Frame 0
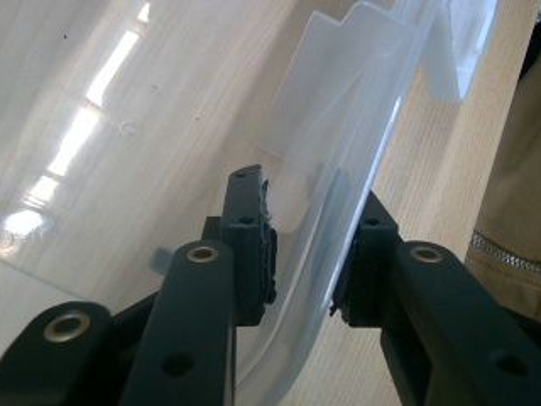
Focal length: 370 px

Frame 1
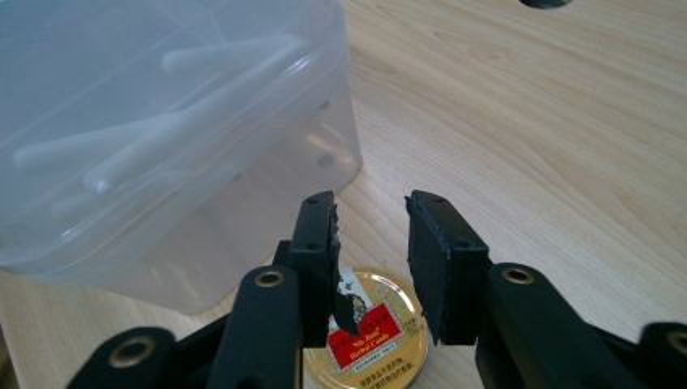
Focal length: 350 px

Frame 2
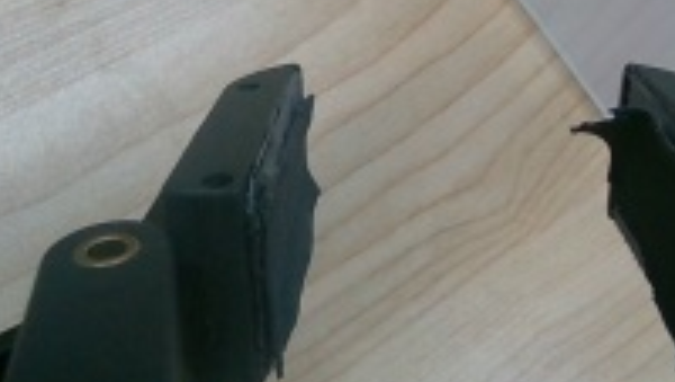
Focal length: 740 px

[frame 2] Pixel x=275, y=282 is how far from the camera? Around 3.4 inches.
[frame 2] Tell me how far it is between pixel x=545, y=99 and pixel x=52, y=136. Around 4.6 inches.
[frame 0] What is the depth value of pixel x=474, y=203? Around 7.4 inches.
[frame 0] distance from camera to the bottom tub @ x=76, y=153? Around 6.2 inches.
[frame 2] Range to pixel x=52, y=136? Around 6.3 inches.
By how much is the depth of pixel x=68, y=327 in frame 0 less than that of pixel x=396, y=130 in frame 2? 4.5 inches.
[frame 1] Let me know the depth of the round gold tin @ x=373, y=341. Around 7.1 inches.
